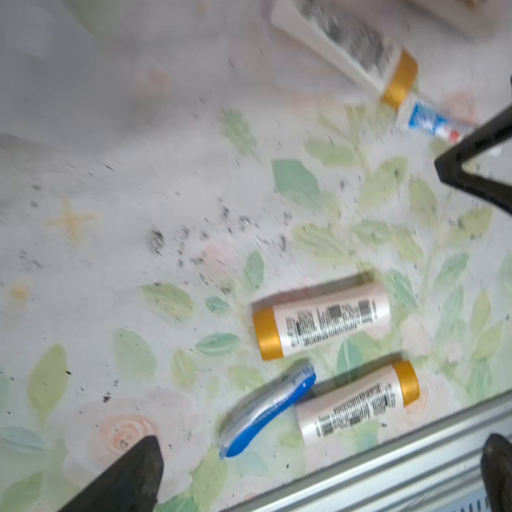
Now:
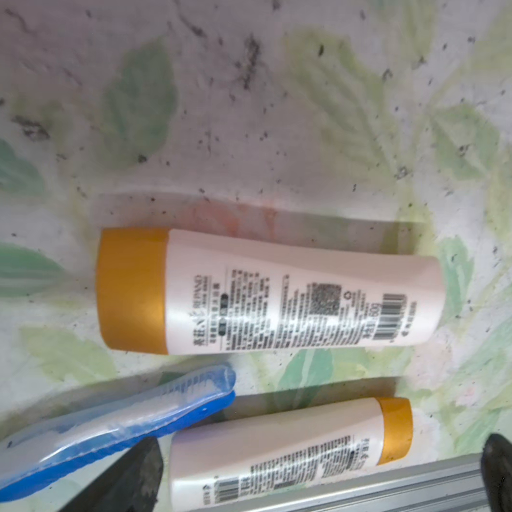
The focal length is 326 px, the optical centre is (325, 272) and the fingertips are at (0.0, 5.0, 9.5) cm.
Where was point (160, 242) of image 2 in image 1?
[271, 311]
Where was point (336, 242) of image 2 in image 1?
[335, 291]
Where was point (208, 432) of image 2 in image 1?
[309, 401]
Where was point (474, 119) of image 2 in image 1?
[371, 222]
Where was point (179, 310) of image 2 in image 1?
[284, 334]
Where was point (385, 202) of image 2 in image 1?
[349, 267]
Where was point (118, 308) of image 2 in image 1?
[263, 341]
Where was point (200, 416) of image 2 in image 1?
[304, 391]
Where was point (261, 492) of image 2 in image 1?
[345, 427]
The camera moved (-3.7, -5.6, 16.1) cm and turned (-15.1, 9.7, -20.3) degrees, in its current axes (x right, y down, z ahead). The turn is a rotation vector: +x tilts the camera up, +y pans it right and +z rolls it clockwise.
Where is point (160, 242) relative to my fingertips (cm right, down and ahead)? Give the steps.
In image 1: (271, 311)
Lens distortion: small
With the camera's turn undone = (271, 311) rotated by (15.1, -9.7, 20.3) degrees = (217, 193)
Disparity in x = 217 − 160 = 57 px
Pixels from centre = 217 − 325 = -108 px
Depth = (focal length × move right − pixels from centre × move ahead) / disparity = (326 × (-3.7) − (-108) × 16.1) / 57 = (-1206.2 − (-1738.8)) / 57 = 532.6 / 57 = 9.3 cm
Right of the camera = (x − centre x) × depth / focal length = (160 − 325) × 9.3 / 326 = -4.7 cm
Down from the camera = (y − centre y) × depth / focal length = (242 − 272) × 9.3 / 326 = -0.9 cm
From the fingertips = (right, down, depth) − fingertips = (-4.7, -0.9, 9.3) − (0.0, 5.0, 9.5) = (-4.7, -5.9, -0.2) cm
Is that point where the fingertips would close? no
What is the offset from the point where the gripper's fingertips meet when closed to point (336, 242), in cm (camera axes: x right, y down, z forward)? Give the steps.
In image 1: (335, 291)
Lens distortion: small
With the camera's turn undone = (335, 291) rotated by (15.1, -9.7, 20.3) degrees = (288, 198)
Disparity in x = 288 − 336 = -48 px
Pixels from centre = 288 − 325 = -37 px
Depth = (focal length × move right − pixels from centre × move ahead) / disparity = (326 × (-3.7) − (-37) × 16.1) / (-48) = (-1206.2 − (-595.7)) / (-48) = -610.5 / (-48) = 12.7 cm
Right of the camera = (x − centre x) × depth / focal length = (336 − 325) × 12.7 / 326 = 0.4 cm
Down from the camera = (y − centre y) × depth / focal length = (242 − 272) × 12.7 / 326 = -1.2 cm
From the fingertips = (right, down, depth) − fingertips = (0.4, -1.2, 12.7) − (0.0, 5.0, 9.5) = (0.4, -6.2, 3.2) cm
Is that point where the fingertips would close? no
